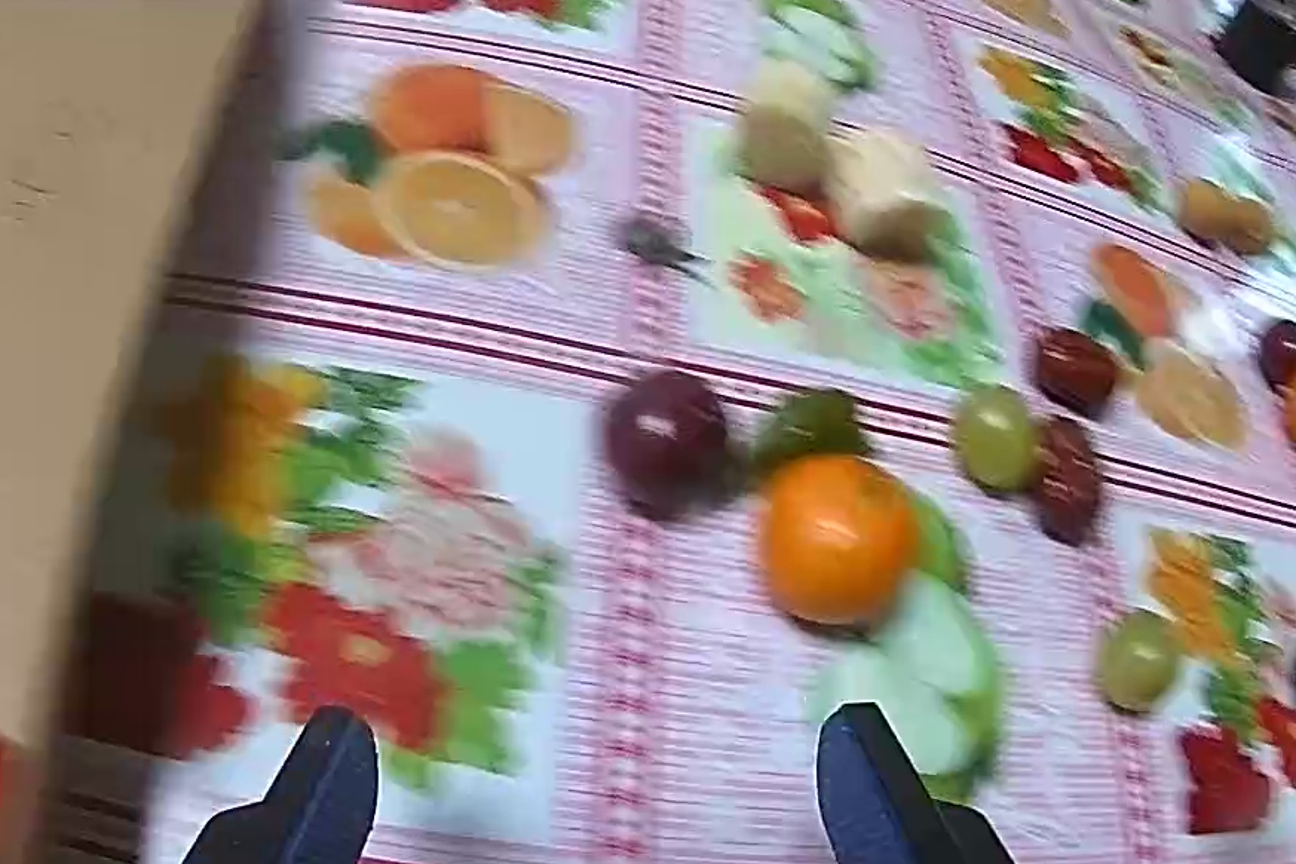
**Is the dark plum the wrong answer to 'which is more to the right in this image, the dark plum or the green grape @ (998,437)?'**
yes

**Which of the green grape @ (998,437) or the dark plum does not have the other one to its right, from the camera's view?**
the green grape

